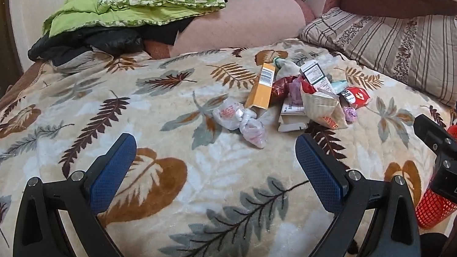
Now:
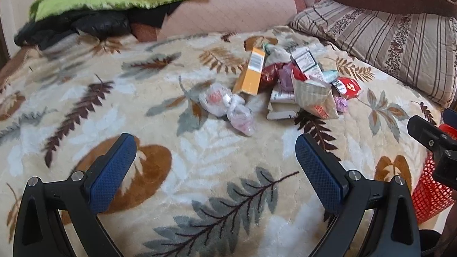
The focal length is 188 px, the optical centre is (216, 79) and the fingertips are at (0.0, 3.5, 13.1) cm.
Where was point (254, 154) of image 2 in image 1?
[265, 165]
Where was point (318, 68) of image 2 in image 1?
[326, 80]
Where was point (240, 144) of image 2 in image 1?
[252, 156]
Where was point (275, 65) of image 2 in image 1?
[285, 79]
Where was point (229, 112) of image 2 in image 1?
[242, 126]
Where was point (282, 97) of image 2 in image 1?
[292, 110]
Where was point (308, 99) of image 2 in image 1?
[317, 111]
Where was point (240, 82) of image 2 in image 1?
[252, 97]
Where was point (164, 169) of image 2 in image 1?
[180, 181]
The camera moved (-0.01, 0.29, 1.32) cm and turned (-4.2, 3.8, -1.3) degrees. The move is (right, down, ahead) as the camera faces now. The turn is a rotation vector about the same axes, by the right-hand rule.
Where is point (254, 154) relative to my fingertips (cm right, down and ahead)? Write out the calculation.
Same point in image 1: (265, 165)
Lens distortion: too large to triangulate
Depth: about 21.6 cm
Right of the camera: about 4.6 cm
Down from the camera: about 9.2 cm
Offset = (right, down, depth) - fingertips = (4.6, 9.2, 21.6) - (0.0, 3.5, 13.1) = (4.6, 5.7, 8.5) cm
If I closed now, would that point be between the fingertips? no
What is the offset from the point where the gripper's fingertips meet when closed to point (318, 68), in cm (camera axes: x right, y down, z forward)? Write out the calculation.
Same point in image 1: (326, 80)
Lens distortion: too large to triangulate
Depth: about 29.3 cm
Right of the camera: about 17.7 cm
Down from the camera: about -2.0 cm
Offset = (right, down, depth) - fingertips = (17.7, -2.0, 29.3) - (0.0, 3.5, 13.1) = (17.7, -5.5, 16.2) cm
If I closed now, would that point be between the fingertips? no
